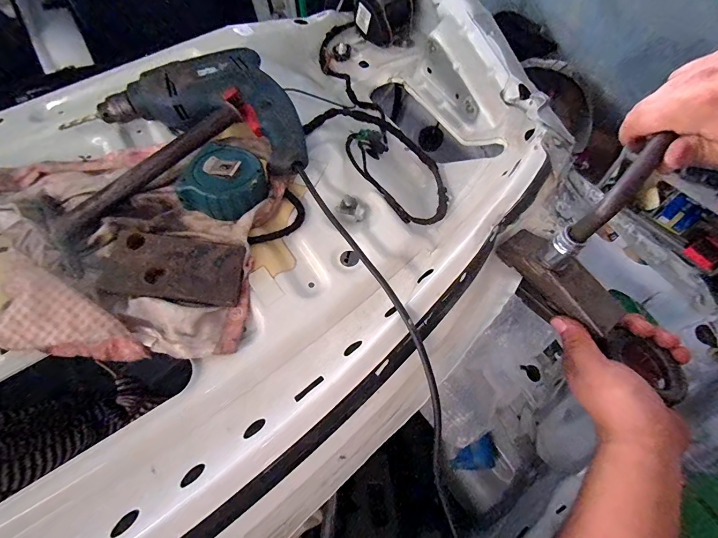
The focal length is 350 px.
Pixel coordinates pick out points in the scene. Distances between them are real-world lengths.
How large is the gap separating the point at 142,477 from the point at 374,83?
1.970ft

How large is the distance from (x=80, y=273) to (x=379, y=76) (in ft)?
1.68

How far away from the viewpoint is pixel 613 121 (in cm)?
219.8

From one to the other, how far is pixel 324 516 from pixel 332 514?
0.053 feet

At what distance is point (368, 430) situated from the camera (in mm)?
324

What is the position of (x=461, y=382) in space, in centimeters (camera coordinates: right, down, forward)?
(21.4, 23.7, 73.1)

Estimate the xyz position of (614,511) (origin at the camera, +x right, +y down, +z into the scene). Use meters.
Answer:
(0.198, 0.188, 0.271)

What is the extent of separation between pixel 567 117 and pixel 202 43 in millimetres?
2508

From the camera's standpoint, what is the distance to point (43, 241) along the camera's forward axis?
34.7 cm

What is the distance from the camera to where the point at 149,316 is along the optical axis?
0.32 meters

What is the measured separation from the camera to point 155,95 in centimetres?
39.9

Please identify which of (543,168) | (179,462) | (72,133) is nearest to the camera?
(179,462)

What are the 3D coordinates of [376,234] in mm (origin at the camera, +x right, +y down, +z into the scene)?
(19, -37, 371)

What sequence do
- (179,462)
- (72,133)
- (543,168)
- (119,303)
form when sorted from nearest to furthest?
1. (179,462)
2. (119,303)
3. (543,168)
4. (72,133)

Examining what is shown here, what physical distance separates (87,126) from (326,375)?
17.83 inches

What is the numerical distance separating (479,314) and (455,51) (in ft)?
1.25

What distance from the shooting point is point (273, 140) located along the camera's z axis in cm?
38.5

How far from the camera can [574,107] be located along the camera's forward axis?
7.489 ft

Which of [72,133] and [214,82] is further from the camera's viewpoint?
[72,133]

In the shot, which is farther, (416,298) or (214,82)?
(214,82)

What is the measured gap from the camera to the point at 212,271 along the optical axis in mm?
327

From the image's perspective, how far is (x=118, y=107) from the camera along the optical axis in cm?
42.5

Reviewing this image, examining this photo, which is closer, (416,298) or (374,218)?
(416,298)
